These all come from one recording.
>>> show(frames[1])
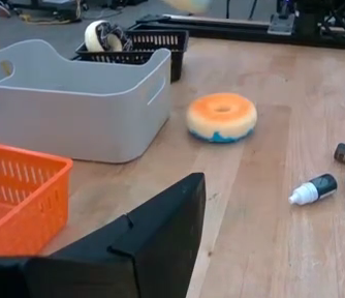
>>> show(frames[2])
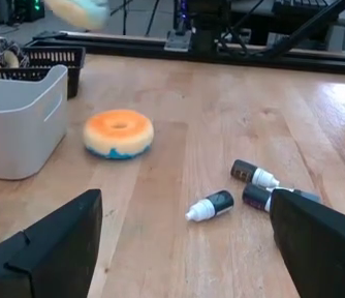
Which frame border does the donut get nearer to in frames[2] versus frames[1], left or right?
Left.
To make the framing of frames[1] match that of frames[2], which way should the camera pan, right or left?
Right.
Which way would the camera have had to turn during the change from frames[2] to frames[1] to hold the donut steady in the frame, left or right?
Right.
